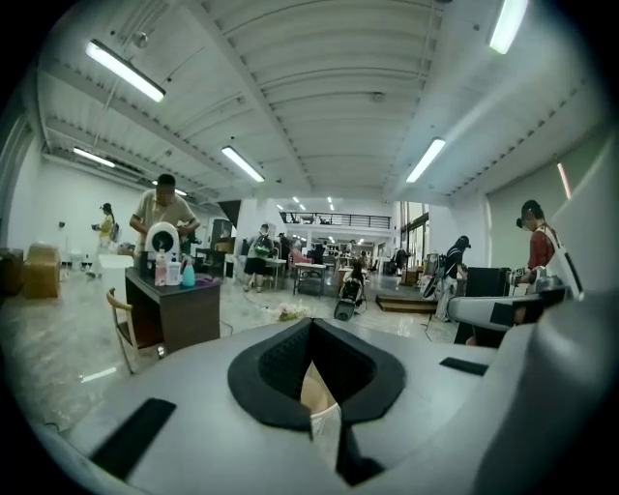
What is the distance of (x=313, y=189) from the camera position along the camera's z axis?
3.772m

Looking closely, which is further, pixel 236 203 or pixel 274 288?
pixel 236 203

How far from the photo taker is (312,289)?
3.580 m

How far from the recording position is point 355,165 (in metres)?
2.536

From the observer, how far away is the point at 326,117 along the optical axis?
151.2 centimetres

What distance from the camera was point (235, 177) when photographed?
3.268 meters

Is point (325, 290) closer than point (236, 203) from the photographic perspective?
Yes

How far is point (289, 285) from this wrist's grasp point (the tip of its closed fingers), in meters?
3.918

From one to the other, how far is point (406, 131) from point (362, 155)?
0.847m

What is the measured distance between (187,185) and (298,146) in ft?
11.834

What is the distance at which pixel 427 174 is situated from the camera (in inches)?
92.50

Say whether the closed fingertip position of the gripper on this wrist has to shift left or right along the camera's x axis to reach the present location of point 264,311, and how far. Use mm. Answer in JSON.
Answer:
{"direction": "left", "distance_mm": 783}

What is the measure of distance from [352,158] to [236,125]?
1.983 meters

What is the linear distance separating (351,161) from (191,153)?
3.061 meters

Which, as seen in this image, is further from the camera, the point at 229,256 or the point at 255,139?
the point at 229,256

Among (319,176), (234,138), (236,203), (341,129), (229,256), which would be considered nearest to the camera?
(341,129)

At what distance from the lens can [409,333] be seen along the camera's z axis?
177.8 centimetres

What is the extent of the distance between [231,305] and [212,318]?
62.48 inches

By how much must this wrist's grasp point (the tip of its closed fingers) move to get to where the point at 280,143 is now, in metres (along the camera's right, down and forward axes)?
(-0.465, -1.653, 1.786)

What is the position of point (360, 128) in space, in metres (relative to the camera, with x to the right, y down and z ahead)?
(0.668, -1.668, 1.608)

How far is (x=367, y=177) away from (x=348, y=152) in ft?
2.985

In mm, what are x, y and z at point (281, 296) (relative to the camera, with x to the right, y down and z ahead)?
(-660, 1051, 3165)

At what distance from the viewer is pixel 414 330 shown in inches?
72.64

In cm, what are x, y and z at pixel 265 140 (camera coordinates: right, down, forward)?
(-76.1, -181.4, 204.3)

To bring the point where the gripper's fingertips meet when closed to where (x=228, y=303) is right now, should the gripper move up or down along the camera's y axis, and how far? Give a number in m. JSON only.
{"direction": "down", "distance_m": 0.901}

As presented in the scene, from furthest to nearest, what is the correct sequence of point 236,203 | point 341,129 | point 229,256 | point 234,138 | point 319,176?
1. point 236,203
2. point 229,256
3. point 319,176
4. point 234,138
5. point 341,129

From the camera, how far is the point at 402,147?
1748 mm
